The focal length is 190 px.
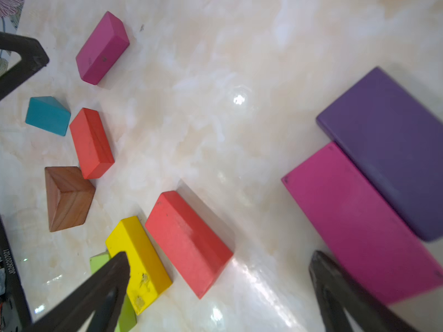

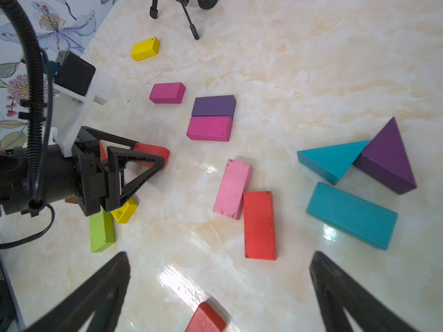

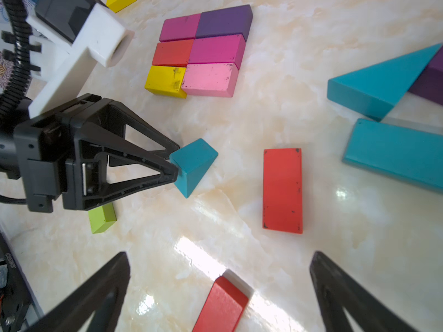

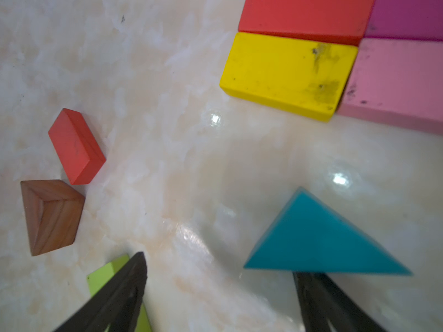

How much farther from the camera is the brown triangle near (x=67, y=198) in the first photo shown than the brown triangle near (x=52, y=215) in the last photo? 2.5cm.
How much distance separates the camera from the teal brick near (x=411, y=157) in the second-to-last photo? 11.8cm.
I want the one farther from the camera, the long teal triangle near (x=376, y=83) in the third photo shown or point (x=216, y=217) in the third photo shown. Point (x=216, y=217) in the third photo shown.
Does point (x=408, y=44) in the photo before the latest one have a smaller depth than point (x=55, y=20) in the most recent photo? Yes.
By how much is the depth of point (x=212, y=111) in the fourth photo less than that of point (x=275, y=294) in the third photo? 3.2cm.
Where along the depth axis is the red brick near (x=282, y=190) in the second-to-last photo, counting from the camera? 14.8cm.
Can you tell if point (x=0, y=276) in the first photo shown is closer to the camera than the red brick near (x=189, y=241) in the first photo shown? No.
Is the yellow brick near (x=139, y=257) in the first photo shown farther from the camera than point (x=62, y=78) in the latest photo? No.
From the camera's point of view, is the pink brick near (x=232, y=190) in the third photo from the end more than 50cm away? No.
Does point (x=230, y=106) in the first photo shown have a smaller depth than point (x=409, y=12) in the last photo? No.
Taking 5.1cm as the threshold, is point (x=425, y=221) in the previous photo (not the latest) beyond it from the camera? Yes.
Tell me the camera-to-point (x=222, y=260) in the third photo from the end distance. 20.7cm.
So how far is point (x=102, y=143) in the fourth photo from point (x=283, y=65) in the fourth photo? 15.4cm.
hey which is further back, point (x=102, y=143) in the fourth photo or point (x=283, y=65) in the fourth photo Point (x=102, y=143) in the fourth photo.
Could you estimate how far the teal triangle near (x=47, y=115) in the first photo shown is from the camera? 20.9cm.
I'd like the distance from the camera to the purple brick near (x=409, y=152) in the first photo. 7.2cm.
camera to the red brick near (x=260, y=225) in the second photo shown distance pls 18.8cm.
